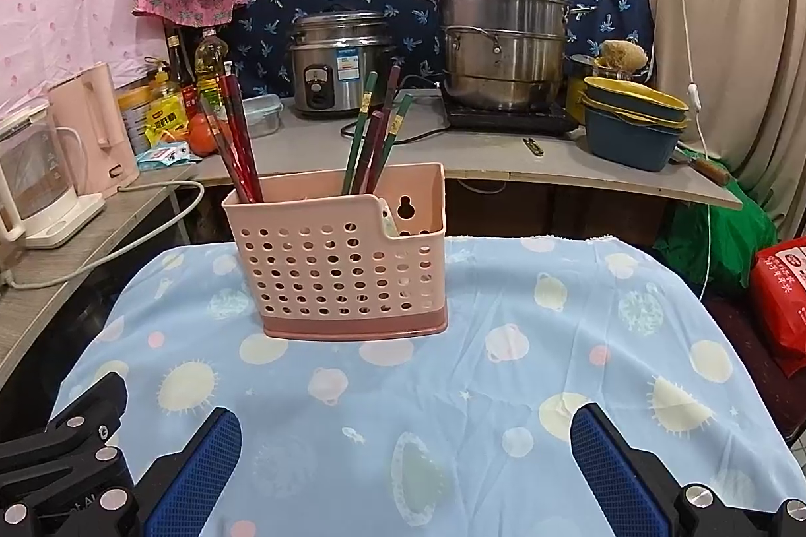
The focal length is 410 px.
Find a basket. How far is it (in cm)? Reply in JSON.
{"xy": [325, 270], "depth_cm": 34.6}
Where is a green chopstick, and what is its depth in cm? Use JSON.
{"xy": [365, 106], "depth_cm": 33.0}
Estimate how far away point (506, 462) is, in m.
0.279
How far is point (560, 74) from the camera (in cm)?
75.5
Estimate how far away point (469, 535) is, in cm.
23.9
